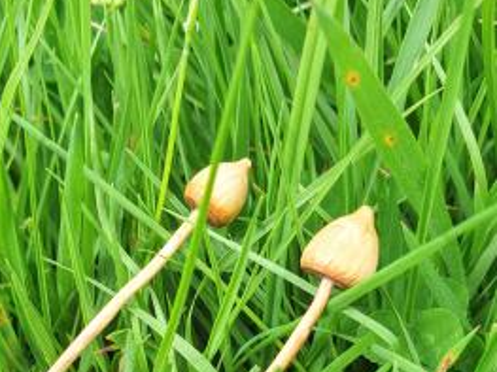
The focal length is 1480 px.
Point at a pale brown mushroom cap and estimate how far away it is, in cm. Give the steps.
Pixel: (344, 250)
Opposite edges: (318, 274), (373, 221)
Size in pixels = √((373 - 318)² + (274 - 221)²) = 76 px
Real size ≈ 1.1 cm
Depth = focal length · real size / size in pixels = 1480 · 1.1 / 76 = 21.4 cm
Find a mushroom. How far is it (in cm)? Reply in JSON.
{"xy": [320, 259], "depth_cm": 21.1}
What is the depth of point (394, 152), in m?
0.21
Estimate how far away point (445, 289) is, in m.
0.22
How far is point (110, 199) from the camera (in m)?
0.23
